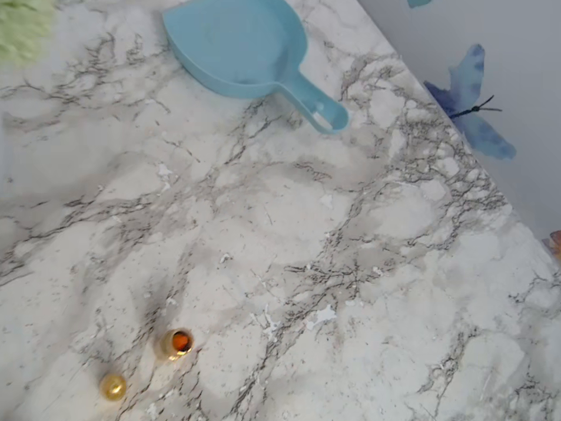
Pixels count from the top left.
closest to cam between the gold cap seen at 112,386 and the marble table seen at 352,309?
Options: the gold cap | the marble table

the gold cap

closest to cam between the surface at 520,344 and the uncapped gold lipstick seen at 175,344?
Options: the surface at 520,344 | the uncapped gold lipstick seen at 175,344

the uncapped gold lipstick seen at 175,344

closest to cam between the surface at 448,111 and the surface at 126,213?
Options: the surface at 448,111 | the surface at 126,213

the surface at 126,213

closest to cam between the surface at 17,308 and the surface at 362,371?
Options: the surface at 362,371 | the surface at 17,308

the surface at 17,308

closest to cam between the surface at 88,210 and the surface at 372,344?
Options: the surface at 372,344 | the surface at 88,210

the surface at 88,210

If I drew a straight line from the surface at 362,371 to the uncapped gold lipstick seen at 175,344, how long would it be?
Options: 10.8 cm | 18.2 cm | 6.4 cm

18.2 cm

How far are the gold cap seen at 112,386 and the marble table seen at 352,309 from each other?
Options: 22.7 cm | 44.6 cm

22.7 cm

